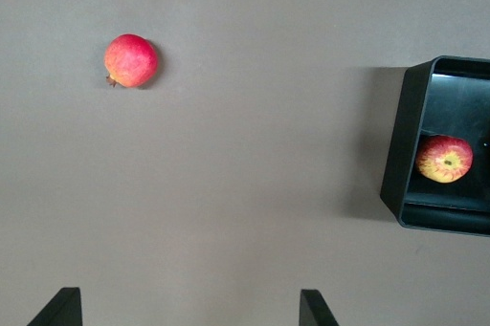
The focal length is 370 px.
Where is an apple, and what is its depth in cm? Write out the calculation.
Position in the image: (443, 159)
Edge pixels: (444, 135), (444, 183)
Size in pixels = 183 − 135 = 48 px
True size ≈ 7.2 cm
Depth = focal length × true size / size in pixels = 370 × 7.2 / 48 = 55.5 cm
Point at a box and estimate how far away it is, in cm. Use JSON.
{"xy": [456, 97], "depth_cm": 58.9}
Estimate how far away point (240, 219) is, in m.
0.659
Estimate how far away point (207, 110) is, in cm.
61.9
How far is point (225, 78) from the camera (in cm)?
60.6
